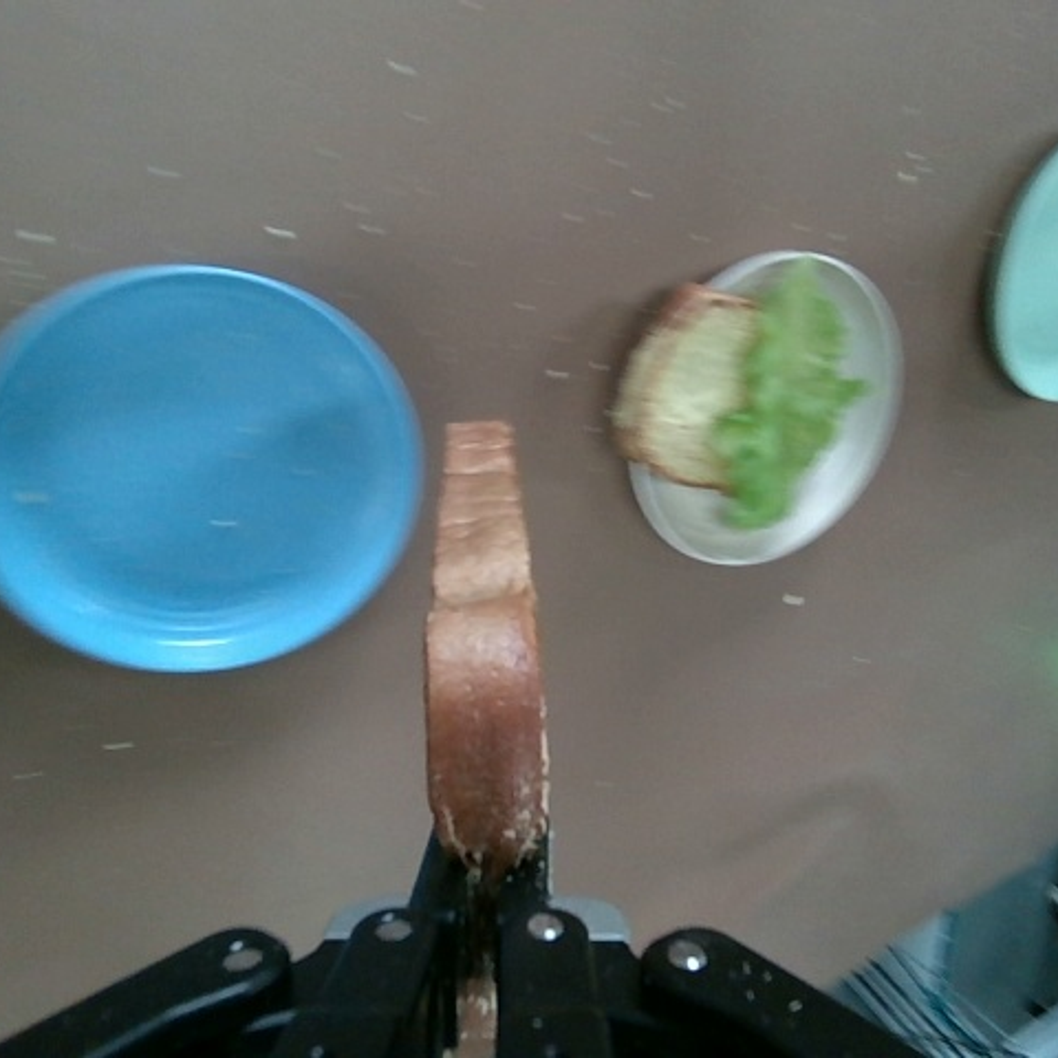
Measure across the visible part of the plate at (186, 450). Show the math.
Physical size ≈ 19.5 cm
Edges: (181, 267), (181, 671)
Size in pixels = 671 - 267 = 404 px
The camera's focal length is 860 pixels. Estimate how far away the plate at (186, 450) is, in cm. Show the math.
Depth = focal length × physical size / size in pixels = 860 × 19.5 / 404 = 41.5 cm
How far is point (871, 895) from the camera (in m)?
0.86
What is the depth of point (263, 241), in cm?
38.9
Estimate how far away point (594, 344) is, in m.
0.48
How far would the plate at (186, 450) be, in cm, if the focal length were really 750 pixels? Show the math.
Depth = focal length × physical size / size in pixels = 750 × 19.5 / 404 = 36.2 cm
